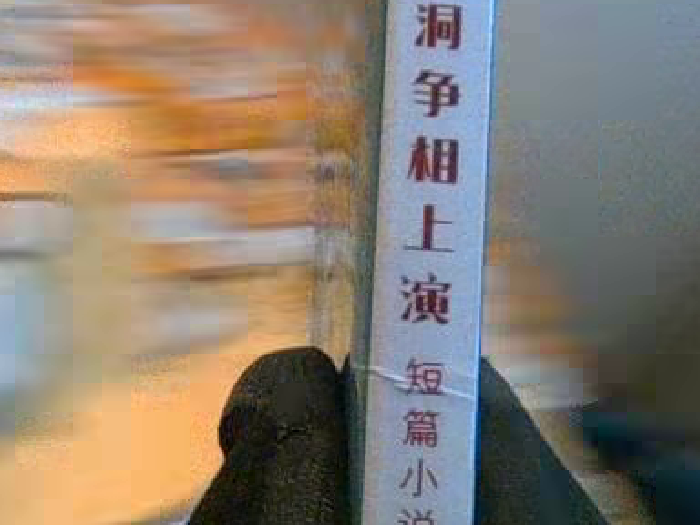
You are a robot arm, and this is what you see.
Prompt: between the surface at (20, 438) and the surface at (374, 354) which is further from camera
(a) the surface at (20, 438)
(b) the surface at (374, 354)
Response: (a)

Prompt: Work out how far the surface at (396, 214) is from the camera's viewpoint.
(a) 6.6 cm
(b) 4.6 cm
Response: (a)

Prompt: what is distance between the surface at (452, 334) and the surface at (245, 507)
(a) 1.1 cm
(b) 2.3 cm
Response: (b)

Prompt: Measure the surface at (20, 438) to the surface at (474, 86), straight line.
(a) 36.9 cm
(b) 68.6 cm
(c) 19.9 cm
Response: (a)

